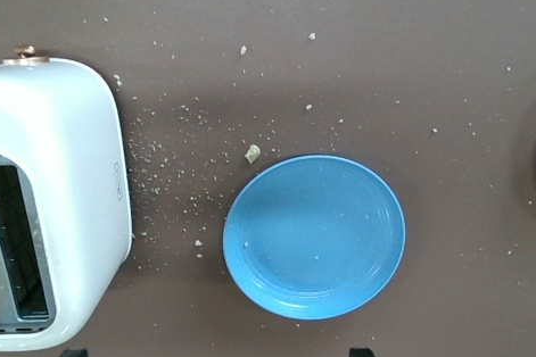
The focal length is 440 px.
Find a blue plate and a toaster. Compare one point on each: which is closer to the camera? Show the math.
Blue plate: pixel (316, 231), depth: about 49.2 cm
Toaster: pixel (23, 129), depth: about 29.7 cm
Comparison: 29.7 < 49.2
Closer to the camera: toaster
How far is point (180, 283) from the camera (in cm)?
52.0
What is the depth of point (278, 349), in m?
0.56
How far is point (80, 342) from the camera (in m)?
0.55
